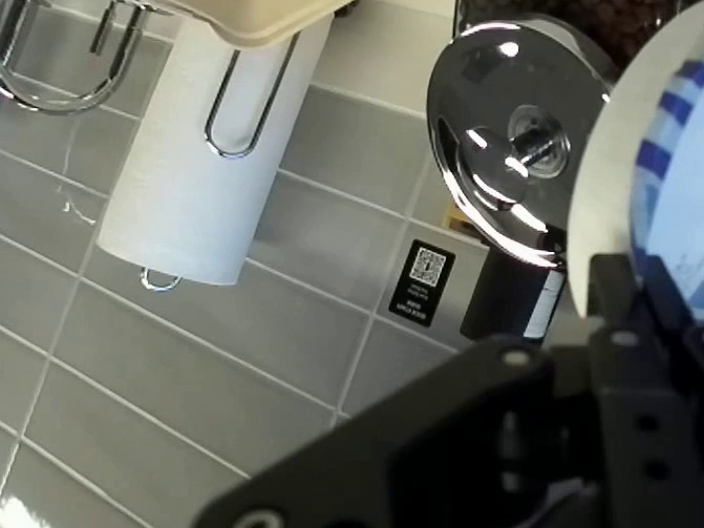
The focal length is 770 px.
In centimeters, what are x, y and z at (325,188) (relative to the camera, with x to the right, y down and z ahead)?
(-2.5, -7.8, 79.8)

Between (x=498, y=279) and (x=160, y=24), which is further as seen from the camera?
(x=160, y=24)

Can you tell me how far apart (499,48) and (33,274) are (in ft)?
2.701

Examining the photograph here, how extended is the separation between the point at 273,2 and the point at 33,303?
54.3 cm

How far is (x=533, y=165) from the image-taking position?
0.360 metres

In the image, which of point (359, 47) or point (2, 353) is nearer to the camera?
point (359, 47)

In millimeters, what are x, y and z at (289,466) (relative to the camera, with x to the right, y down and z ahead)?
(-7, 25, 99)

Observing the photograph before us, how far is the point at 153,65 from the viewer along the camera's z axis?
947 millimetres

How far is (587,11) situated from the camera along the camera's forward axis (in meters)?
0.327

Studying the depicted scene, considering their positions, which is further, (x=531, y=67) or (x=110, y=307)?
(x=110, y=307)

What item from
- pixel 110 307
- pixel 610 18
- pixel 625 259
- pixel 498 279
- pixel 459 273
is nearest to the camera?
pixel 625 259

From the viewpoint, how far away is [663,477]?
84 millimetres

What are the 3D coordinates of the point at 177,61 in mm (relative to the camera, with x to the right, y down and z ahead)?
(-158, -188, 740)

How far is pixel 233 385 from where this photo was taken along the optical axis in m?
0.832

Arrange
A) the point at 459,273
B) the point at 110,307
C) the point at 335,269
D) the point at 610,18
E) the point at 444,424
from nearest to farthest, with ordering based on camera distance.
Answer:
the point at 444,424 < the point at 610,18 < the point at 459,273 < the point at 335,269 < the point at 110,307

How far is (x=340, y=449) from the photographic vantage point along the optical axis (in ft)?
0.330

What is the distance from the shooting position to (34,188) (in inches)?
41.28

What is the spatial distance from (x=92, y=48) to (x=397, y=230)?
49.5 cm

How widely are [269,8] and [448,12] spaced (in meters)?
0.174

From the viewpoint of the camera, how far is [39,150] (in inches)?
41.41

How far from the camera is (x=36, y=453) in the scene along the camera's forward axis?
0.980 meters

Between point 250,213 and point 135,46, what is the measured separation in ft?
1.079

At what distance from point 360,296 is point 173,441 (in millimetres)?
270
